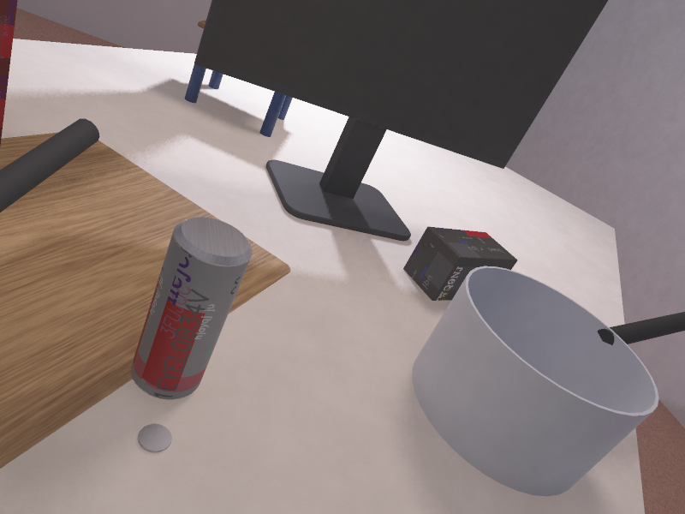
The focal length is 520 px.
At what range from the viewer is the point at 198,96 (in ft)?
3.218

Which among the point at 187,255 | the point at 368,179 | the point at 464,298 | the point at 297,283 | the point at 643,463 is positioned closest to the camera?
the point at 187,255

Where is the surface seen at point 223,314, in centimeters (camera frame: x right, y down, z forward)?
(-8.3, 4.0, 36.3)

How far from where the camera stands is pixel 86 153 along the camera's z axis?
0.636m

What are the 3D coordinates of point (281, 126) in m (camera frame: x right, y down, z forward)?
(-0.121, -0.259, 1.040)

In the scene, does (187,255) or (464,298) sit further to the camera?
(464,298)

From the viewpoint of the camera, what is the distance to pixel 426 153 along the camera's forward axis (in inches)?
53.23

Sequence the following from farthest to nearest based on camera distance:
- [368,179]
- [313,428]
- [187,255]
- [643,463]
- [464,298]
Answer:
[643,463] → [368,179] → [464,298] → [313,428] → [187,255]

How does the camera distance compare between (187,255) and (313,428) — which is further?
(313,428)

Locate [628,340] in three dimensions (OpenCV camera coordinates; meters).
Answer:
(0.307, 0.090, 0.564)

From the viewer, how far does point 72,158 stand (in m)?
0.407

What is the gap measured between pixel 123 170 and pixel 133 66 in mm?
425

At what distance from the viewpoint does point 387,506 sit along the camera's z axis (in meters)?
0.394

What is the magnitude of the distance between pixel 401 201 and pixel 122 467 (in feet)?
2.363

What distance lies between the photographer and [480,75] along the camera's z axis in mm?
779

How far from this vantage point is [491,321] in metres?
0.611

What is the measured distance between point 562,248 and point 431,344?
74.9cm

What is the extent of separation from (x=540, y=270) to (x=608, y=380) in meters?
0.452

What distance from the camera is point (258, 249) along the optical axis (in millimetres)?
619

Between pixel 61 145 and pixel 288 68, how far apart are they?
14.19 inches

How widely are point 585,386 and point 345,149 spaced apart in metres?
0.458

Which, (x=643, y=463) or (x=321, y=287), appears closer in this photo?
(x=321, y=287)

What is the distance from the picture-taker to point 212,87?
1057mm
